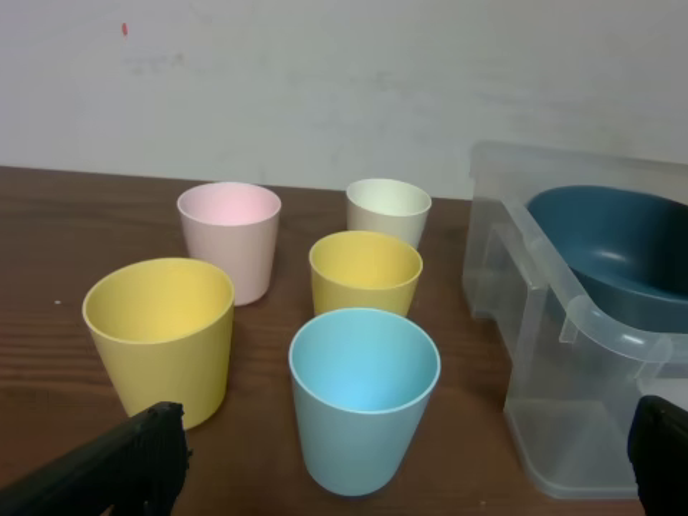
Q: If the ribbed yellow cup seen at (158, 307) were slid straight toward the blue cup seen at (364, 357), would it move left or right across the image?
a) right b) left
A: a
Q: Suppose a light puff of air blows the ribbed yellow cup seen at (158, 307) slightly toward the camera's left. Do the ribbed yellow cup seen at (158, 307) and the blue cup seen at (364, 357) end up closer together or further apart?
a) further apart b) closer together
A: a
